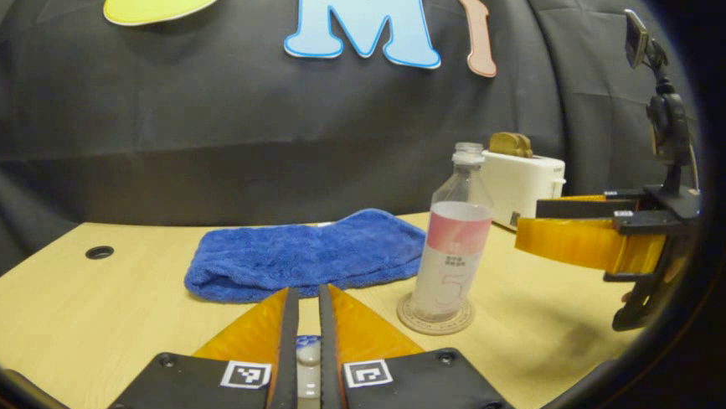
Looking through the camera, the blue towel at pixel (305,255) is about 36.8 centimeters away.
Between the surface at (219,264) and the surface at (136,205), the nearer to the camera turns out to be the surface at (219,264).
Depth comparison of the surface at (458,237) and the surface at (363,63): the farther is the surface at (363,63).
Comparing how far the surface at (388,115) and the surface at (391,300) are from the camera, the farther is the surface at (388,115).
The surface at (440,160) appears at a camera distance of 66.5 centimeters.
